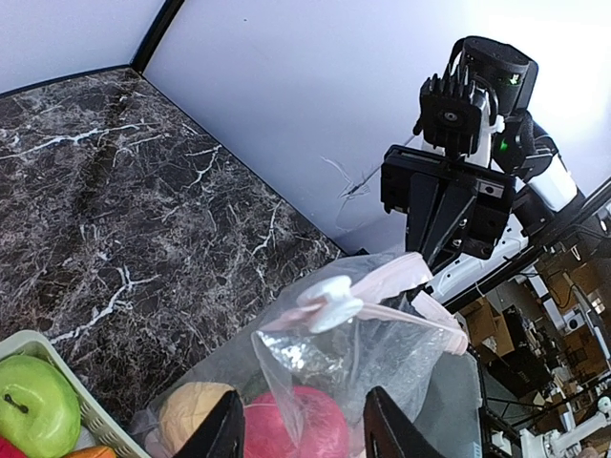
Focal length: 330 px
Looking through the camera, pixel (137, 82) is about 24 inches away.
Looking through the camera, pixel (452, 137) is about 7 inches away.
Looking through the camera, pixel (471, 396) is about 28 inches away.
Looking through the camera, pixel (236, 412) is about 3 inches away.
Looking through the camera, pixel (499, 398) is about 104 inches away.
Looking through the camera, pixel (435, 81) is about 6 inches away.
